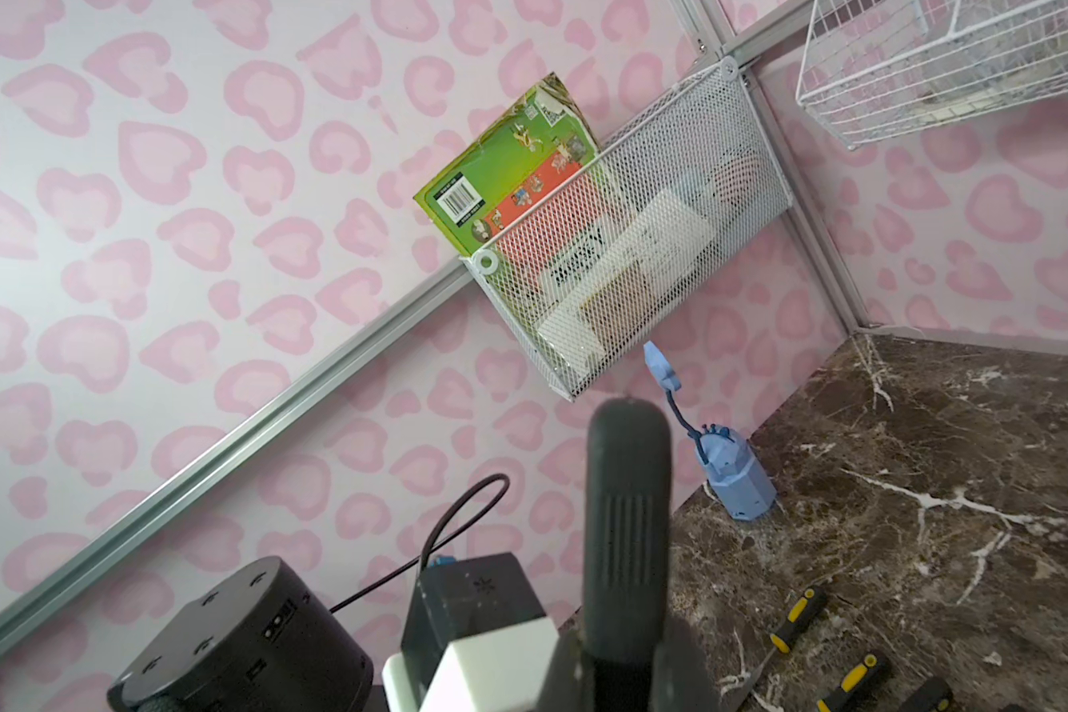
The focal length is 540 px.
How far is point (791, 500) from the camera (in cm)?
58.9
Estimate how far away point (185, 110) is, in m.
0.52
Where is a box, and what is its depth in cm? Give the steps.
Pixel: (535, 146)
Edge pixels: (438, 226), (578, 110)
Size in the image = sqrt((578 - 438)**2 + (226 - 110)**2) = 182 px
True size ~ 18.4 cm
Depth = focal length * true size / size in the image = 540 * 18.4 / 182 = 54.6 cm
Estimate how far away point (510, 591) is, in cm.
14.7
